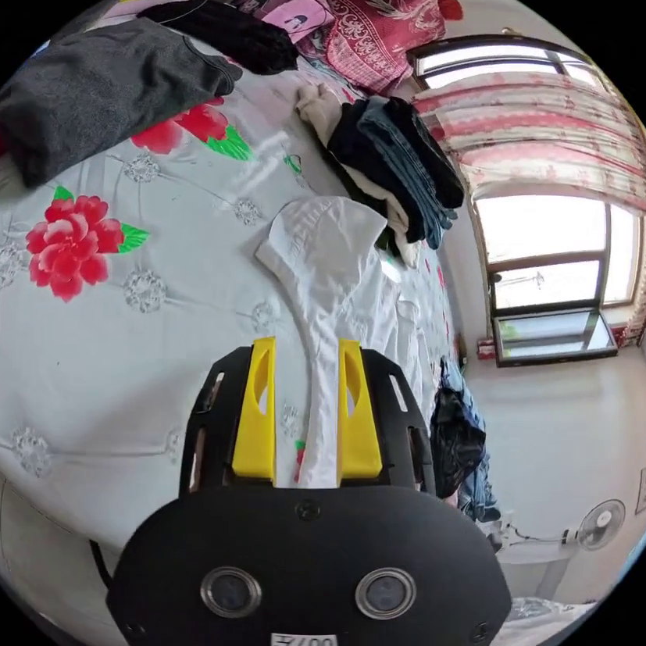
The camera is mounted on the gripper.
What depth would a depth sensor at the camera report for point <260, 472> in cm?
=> 5.6
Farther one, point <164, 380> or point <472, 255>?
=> point <472, 255>
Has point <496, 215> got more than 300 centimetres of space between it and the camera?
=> No
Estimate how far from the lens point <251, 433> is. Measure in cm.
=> 6.7
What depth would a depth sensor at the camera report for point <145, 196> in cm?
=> 13.8
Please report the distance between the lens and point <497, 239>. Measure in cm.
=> 160.7
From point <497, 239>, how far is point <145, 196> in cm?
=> 242.3
